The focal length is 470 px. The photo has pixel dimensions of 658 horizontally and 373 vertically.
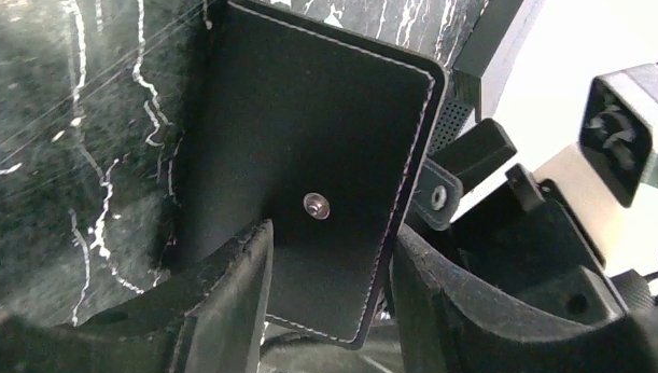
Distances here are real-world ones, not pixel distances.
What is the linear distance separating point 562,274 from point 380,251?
0.08 metres

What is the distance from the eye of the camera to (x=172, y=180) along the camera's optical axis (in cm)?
15.7

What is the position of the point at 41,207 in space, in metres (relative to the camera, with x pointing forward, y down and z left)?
(0.119, 0.005, 0.074)

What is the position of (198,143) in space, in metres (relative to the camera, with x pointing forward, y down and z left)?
(0.152, -0.014, 0.042)

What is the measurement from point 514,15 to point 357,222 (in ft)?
1.02

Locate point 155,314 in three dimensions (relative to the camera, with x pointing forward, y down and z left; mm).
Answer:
(76, 21, 28)

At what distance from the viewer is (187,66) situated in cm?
14.0

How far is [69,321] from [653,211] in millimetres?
213

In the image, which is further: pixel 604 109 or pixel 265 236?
pixel 604 109

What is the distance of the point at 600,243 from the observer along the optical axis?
0.624ft

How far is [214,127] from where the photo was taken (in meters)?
0.15

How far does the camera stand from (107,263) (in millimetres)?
149

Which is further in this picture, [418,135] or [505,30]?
[505,30]

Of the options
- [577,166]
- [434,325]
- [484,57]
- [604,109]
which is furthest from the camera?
[484,57]

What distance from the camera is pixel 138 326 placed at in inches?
2.72

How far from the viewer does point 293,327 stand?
0.527 ft

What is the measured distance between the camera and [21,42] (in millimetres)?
97

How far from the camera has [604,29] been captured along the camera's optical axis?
0.56m

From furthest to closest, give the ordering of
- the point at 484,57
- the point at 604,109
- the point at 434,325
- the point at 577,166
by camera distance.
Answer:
the point at 484,57 > the point at 577,166 > the point at 604,109 > the point at 434,325

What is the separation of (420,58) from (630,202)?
0.12 m

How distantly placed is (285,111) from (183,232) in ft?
0.20

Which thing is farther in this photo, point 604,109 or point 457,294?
point 604,109

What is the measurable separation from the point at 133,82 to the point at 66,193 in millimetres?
34
